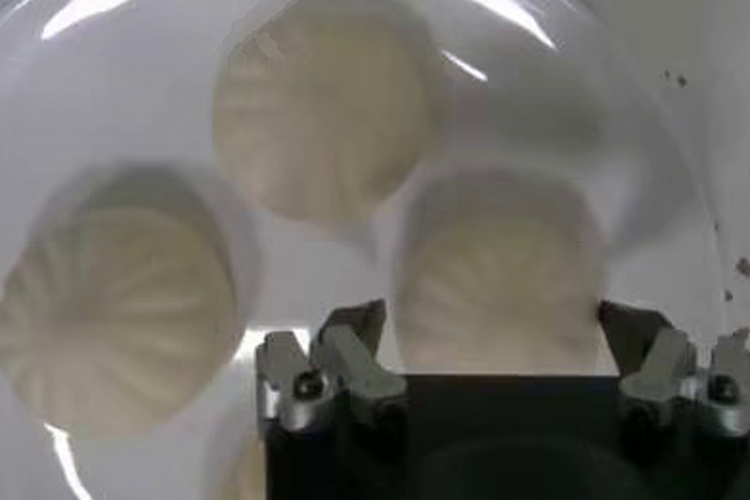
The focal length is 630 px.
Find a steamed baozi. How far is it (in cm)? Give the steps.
Location: (115, 317)
Opposite edges: (34, 242), (190, 398)
Size in pixels = sqrt((190 - 34)**2 + (398 - 242)**2) = 221 px
Actual size ~ 7.6 cm
Depth = focal length * actual size / size in pixels = 630 * 7.6 / 221 = 21.7 cm
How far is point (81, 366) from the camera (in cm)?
20.7
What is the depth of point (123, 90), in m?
0.235
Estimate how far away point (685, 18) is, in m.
0.269
